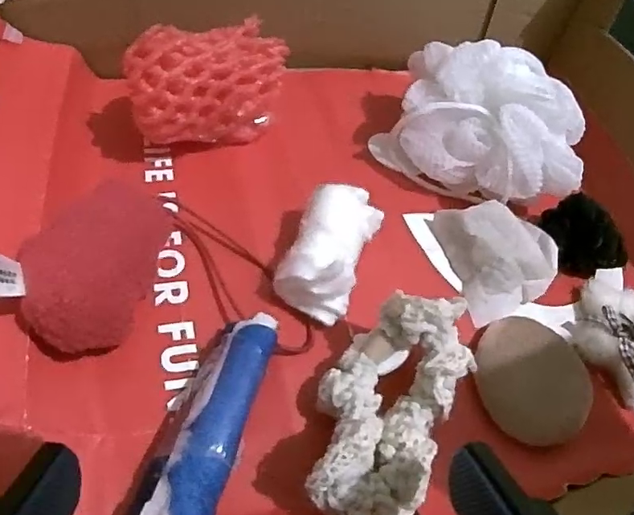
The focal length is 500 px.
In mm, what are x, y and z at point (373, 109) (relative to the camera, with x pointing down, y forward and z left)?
(-83, 267, -32)

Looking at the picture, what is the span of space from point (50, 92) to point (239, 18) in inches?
4.22

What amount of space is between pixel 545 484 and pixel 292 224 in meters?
0.143

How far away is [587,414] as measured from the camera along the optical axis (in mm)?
168

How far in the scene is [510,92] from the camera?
204mm

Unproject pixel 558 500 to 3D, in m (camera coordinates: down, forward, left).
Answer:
(0.081, 0.143, -0.087)

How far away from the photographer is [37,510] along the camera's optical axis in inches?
2.90

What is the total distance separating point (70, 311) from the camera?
13.5cm

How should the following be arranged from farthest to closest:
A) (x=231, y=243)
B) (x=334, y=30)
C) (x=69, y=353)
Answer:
(x=334, y=30)
(x=231, y=243)
(x=69, y=353)

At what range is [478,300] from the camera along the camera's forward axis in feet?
0.649

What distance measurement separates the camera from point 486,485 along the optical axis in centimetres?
8.7

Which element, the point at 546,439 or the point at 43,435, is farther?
the point at 546,439

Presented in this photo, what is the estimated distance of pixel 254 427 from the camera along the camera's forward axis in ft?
0.496

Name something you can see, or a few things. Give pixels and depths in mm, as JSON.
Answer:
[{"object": "red liner", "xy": [70, 398], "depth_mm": 140}]

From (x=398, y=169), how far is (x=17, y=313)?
0.179 metres

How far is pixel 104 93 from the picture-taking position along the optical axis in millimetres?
239

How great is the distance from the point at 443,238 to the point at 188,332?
0.115 meters

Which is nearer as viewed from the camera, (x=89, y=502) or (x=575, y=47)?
(x=89, y=502)
